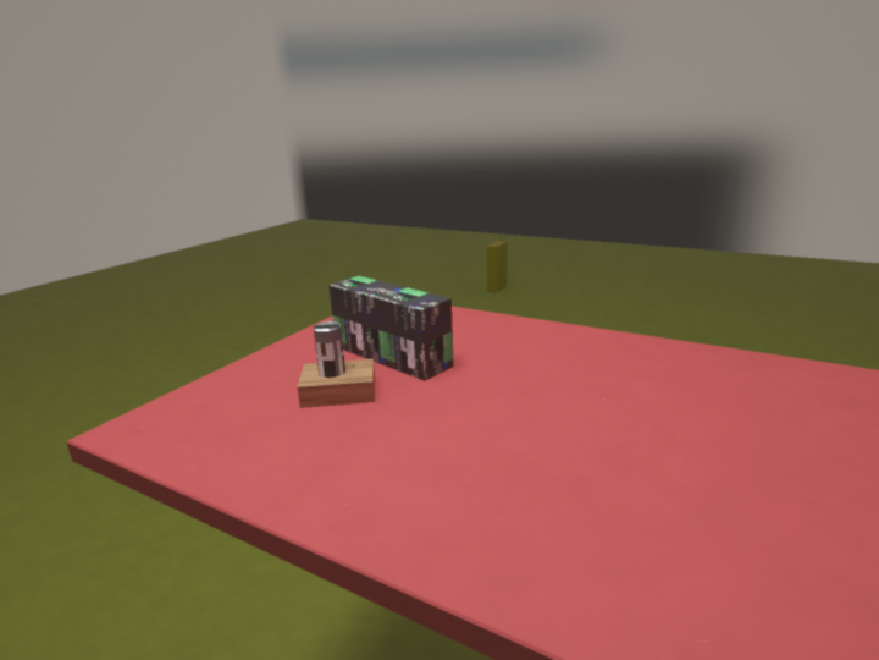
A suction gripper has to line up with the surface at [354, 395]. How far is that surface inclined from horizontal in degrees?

90 degrees

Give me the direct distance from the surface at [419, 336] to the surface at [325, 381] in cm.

13.7 centimetres

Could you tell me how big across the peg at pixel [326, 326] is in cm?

3.5 centimetres

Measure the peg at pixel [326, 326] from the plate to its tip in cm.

6.4 centimetres

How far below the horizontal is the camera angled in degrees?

21 degrees

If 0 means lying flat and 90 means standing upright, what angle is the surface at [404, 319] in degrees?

90 degrees

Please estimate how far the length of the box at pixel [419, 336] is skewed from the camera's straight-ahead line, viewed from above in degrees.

46 degrees

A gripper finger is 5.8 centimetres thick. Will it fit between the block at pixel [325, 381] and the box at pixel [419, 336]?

No

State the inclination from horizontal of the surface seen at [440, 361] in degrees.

90 degrees

